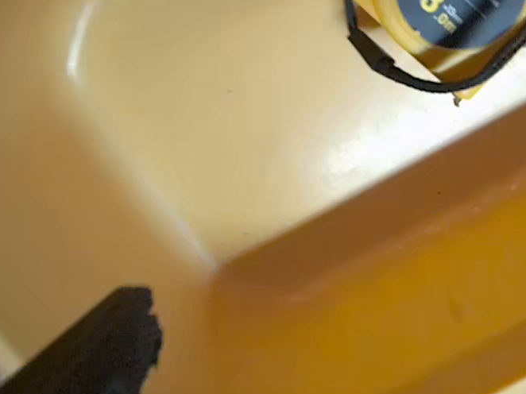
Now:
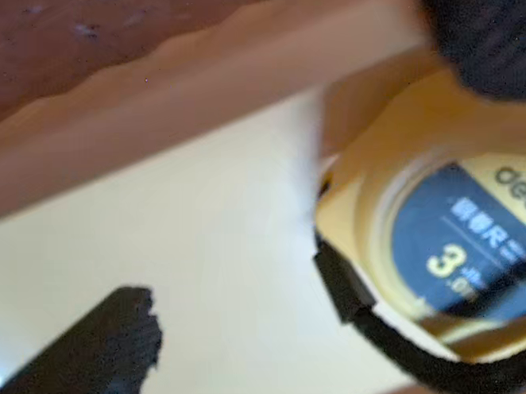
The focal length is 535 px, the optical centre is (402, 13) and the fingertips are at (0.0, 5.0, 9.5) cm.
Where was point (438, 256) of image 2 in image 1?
out of view
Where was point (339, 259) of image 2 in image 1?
[365, 29]
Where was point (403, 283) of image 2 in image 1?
[404, 20]
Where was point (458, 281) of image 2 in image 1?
[442, 16]
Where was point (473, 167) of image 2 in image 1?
out of view
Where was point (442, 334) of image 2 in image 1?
[437, 64]
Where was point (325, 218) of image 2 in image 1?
out of view
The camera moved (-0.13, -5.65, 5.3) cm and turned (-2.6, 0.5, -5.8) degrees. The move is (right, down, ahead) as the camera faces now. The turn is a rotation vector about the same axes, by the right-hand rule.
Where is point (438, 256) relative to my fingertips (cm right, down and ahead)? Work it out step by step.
Same point in image 1: out of view, so can't triangulate
Estimated depth ≈ 10.1 cm
Right of the camera ≈ 0.7 cm
Down from the camera ≈ 4.3 cm
Offset = (right, down, depth) - fingertips = (0.7, 4.3, 10.1) - (0.0, 5.0, 9.5) = (0.7, -0.7, 0.6) cm
Is that point where the fingertips would close? maybe
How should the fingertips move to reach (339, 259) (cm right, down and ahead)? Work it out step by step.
Same point in image 1: (365, 29)
Lens distortion: small
Without the rotation = (365, 29) rotated by (2.6, -0.5, 5.8) degrees = (360, 1)
Parallax in y = 1 - 259 = -258 px
Pixels from centre = 1 - 13 = -12 px
Depth = (focal length · move down - pixels from centre · move ahead) / parallax = (535 · (-5.65) - (-12) · 5.3) / (-258) = (-3022.75 - (-63.6)) / (-258) = -2959.15 / (-258) = 11.5 cm
Right of the camera ≈ -1.4 cm
Down from the camera ≈ 5.0 cm
Offset = (right, down, depth) - fingertips = (-1.4, 5.0, 11.5) - (0.0, 5.0, 9.5) = (-1.4, 0.0, 2.0) cm
Is that point where the fingertips would close? no
